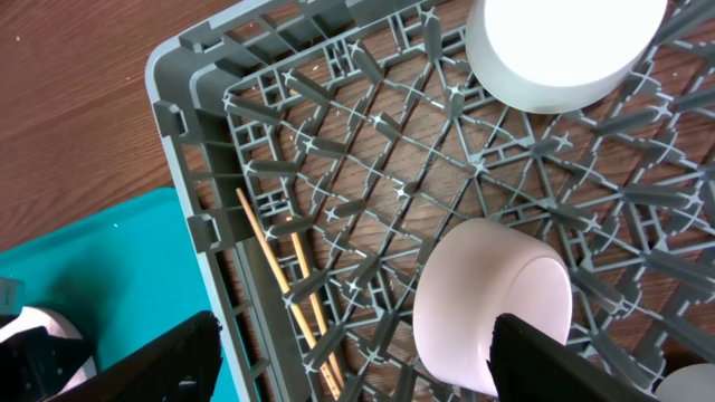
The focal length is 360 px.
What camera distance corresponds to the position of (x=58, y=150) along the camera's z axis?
448 mm

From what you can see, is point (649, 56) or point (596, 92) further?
point (649, 56)

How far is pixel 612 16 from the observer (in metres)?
0.203

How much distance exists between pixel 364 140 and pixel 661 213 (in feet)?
0.794

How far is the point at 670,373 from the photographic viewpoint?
10.30 inches

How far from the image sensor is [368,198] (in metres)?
0.341

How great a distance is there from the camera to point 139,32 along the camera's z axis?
0.407m

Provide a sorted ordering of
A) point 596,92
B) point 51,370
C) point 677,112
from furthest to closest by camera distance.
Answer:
point 51,370 → point 677,112 → point 596,92

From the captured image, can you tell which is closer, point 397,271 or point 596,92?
point 596,92

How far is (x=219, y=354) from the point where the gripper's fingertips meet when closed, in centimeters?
3.7

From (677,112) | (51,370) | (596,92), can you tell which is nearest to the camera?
(596,92)

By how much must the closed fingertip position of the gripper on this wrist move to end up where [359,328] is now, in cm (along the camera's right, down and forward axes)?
(0.5, 8.8, 24.8)

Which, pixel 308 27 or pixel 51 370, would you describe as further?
pixel 51 370

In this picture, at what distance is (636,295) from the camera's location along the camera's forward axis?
0.264 m

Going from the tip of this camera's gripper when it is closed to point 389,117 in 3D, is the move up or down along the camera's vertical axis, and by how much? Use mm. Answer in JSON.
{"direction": "up", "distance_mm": 93}

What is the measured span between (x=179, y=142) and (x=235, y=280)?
0.501ft

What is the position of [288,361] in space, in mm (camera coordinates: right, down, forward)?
(-60, 147, 329)

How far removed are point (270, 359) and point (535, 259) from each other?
22.9cm

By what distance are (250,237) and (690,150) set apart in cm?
36.3

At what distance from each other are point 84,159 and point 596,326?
22.19 inches

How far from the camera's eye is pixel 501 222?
0.306 m

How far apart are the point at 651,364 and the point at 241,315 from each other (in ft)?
1.110

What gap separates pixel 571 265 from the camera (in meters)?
0.288

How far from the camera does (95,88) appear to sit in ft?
1.403

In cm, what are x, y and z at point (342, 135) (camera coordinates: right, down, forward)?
(-1.1, -6.1, 34.5)

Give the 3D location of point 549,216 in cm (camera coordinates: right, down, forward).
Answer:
(15.6, 1.3, 28.9)

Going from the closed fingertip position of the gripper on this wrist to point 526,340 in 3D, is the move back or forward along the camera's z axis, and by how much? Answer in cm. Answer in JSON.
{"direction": "back", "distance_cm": 1.8}
